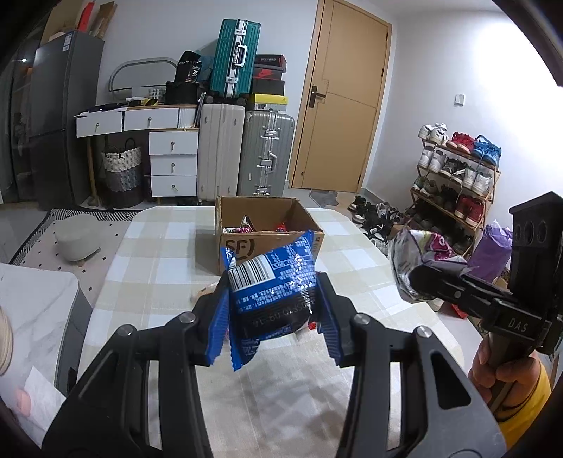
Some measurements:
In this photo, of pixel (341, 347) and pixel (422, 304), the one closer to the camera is pixel (341, 347).
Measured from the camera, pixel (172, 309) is 333 mm away.
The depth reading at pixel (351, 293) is 441 mm.
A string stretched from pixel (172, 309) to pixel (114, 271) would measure 176 mm.
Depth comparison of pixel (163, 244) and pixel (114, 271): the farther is pixel (163, 244).
